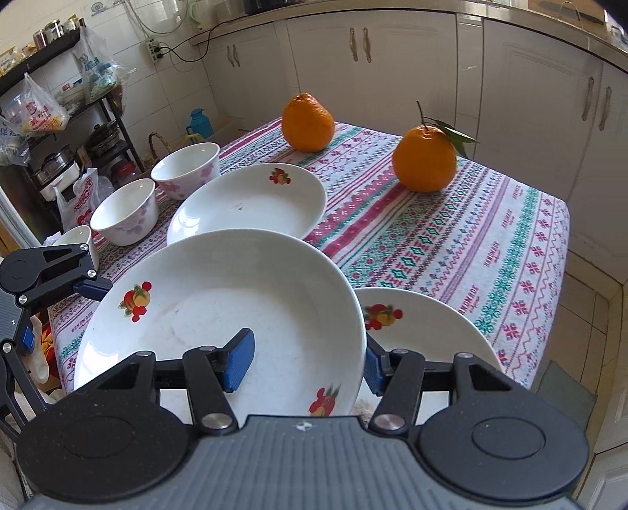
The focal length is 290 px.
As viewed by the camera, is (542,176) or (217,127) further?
(217,127)

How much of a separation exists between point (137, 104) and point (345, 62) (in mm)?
1265

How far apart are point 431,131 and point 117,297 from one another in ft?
1.105

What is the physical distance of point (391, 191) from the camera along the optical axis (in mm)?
340

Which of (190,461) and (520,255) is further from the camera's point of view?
(520,255)

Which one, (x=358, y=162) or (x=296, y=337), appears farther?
(x=358, y=162)

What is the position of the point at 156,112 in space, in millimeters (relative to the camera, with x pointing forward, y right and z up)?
(1465, -921, 979)

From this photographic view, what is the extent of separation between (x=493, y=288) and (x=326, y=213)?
0.195 m

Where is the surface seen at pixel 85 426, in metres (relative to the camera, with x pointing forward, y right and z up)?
(0.044, -0.048, -0.035)

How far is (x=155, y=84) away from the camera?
1360mm

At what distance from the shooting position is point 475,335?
16.2 centimetres

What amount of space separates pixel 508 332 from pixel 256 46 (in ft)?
5.117

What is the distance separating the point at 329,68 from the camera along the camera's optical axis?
3.292 feet

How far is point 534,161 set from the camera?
669mm

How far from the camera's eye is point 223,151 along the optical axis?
49.1 cm

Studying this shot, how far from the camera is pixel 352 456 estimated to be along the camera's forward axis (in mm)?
47

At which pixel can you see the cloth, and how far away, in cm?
[451, 243], 27.2 cm

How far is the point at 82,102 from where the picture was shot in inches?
35.43
